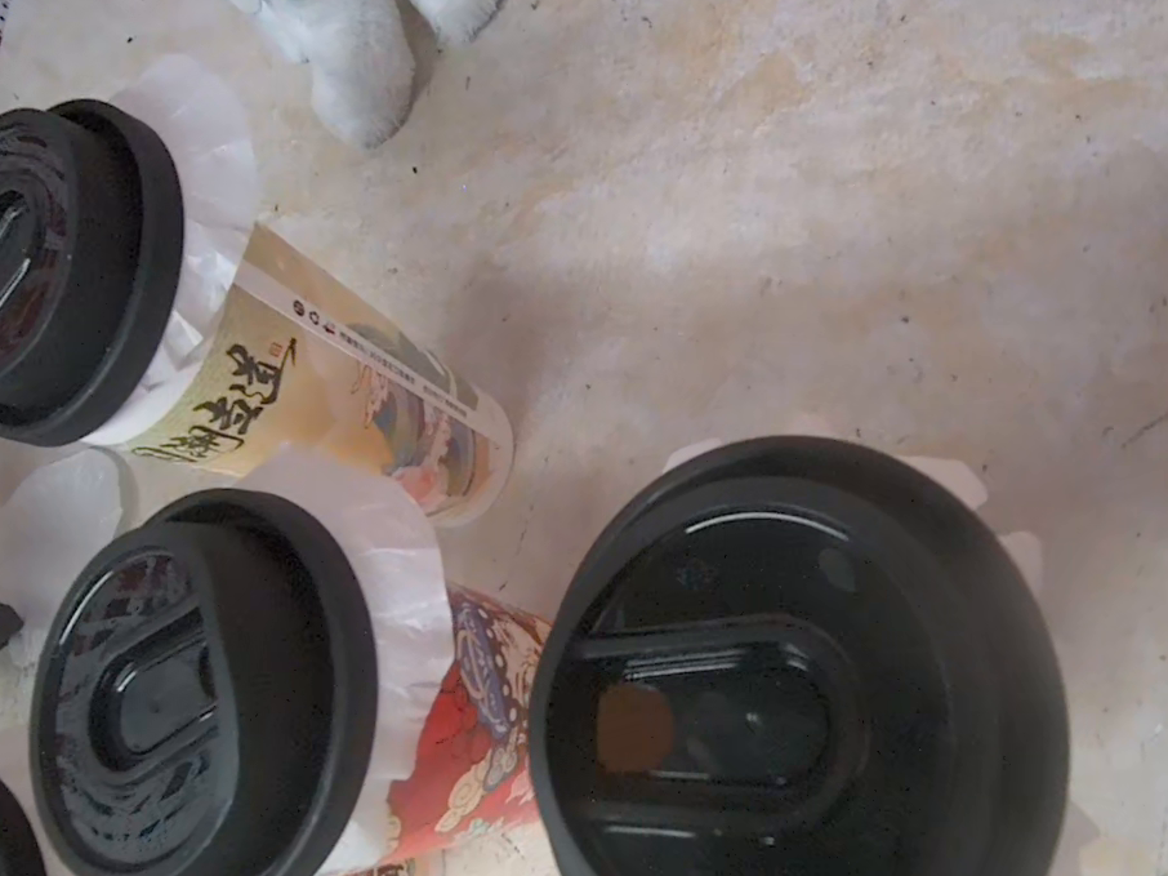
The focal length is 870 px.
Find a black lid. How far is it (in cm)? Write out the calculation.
Location: (799, 716)
Edge pixels: (547, 826), (1055, 662)
Size in pixels = √((1055 − 547)² + (826 − 662)²) = 534 px
True size ≈ 7.8 cm
Depth = focal length × true size ÷ size in pixels = 870 × 7.8 ÷ 534 = 12.7 cm
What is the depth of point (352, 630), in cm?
17.7
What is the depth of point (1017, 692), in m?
0.118
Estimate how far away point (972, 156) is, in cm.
33.0
